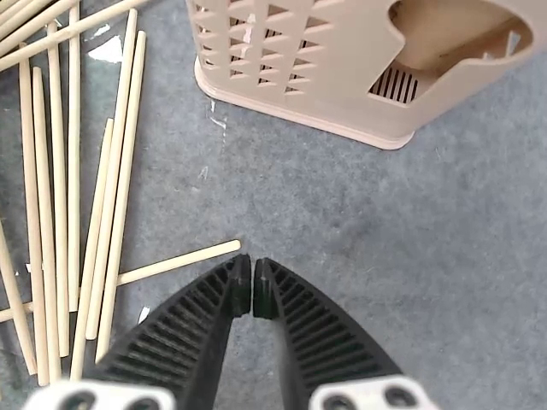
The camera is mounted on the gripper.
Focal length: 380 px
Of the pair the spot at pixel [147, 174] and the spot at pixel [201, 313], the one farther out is the spot at pixel [147, 174].
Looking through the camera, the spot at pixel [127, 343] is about 3 inches away.
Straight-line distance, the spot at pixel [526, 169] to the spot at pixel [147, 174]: 10 inches.
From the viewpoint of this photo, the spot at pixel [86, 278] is 8 inches away.
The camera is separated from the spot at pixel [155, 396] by 3 inches.
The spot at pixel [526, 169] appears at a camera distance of 10 inches.
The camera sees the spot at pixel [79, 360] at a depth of 8 inches.
